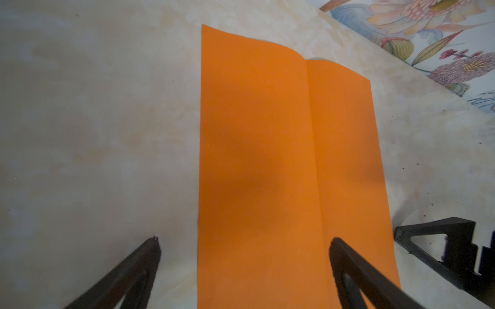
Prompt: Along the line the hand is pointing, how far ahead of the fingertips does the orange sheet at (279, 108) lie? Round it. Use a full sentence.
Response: Counting only the direction the gripper points, the orange sheet at (279, 108) is ahead of the jaw tips by 0.09 m.

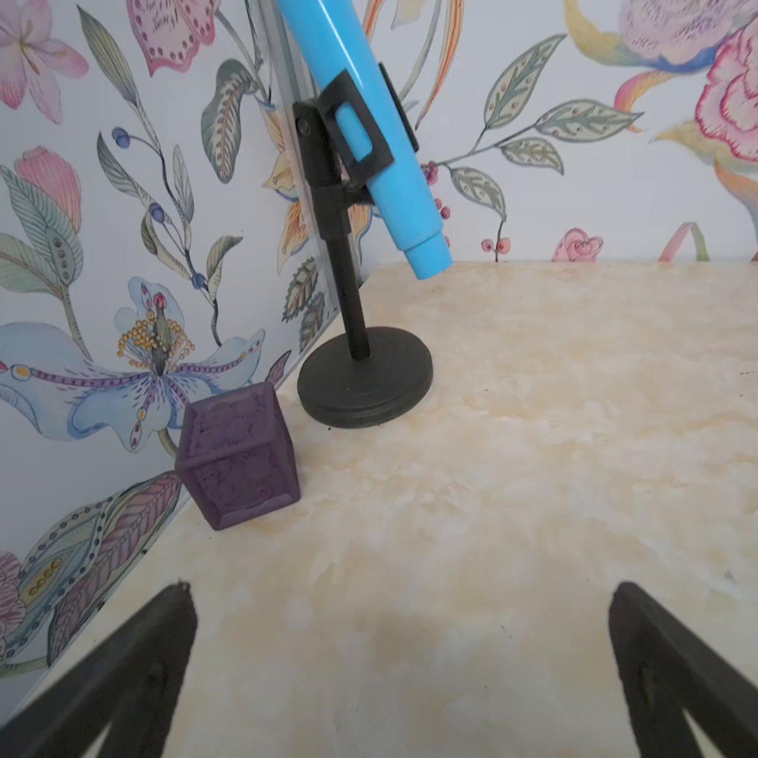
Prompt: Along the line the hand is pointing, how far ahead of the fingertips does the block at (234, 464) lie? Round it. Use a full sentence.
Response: Counting only the direction the gripper points, the block at (234, 464) is ahead of the jaw tips by 0.13 m.

